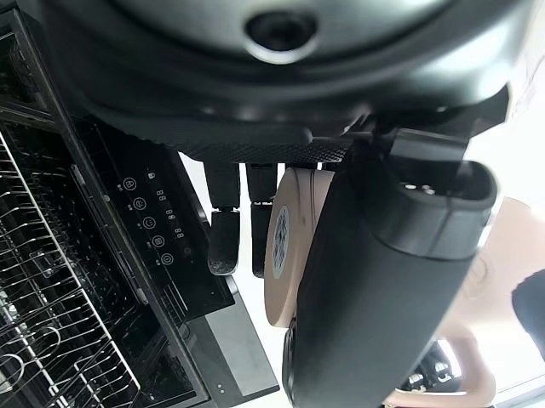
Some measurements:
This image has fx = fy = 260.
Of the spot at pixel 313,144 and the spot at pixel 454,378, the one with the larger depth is the spot at pixel 454,378.
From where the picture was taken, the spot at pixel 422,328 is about 6.3cm away.
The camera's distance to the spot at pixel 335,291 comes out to 6.9cm.
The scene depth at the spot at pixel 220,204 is 14.7cm.
